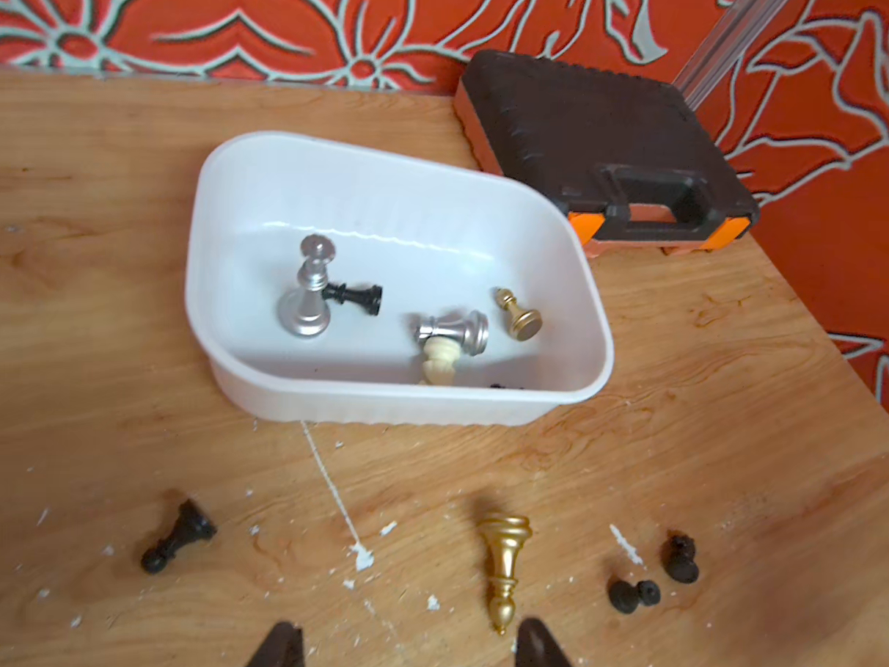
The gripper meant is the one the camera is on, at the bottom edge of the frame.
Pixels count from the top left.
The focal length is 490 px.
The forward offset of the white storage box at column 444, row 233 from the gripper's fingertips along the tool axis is 30.8cm.
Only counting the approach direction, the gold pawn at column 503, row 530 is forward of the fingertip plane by 13.9cm.
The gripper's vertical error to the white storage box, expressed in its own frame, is 0.3cm up.
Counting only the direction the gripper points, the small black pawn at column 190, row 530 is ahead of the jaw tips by 10.7cm.
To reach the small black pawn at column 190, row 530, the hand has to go left.
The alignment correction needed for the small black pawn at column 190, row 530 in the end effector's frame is 9.9cm left and 7.7cm down.
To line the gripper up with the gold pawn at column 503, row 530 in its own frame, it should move 5.3cm right and 10.8cm down.
